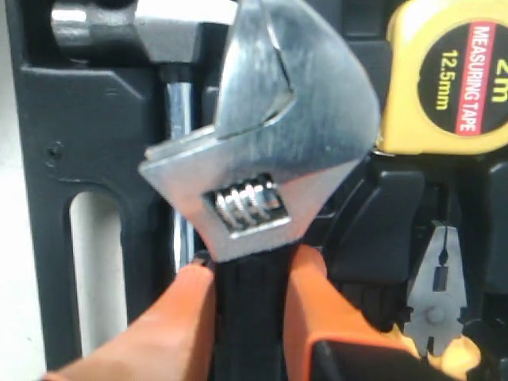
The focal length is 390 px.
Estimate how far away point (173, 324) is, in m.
0.076
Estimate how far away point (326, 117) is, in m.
0.085
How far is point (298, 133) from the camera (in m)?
0.086
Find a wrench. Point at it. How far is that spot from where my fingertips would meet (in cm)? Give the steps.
Where the fingertips would meet: pixel (250, 278), depth ≈ 12.0 cm
Wrench: pixel (262, 152), depth ≈ 8.8 cm
Ahead = object depth − fingertip depth = 8.8 − 12.0 = -3.2 cm
Right of the fingertips ≈ 0.3 cm
Down from the fingertips ≈ -3.7 cm
Total distance = √(ahead² + right² + down²) = √((-3.2)² + 0.3² + (-3.7)²) = 4.9 cm
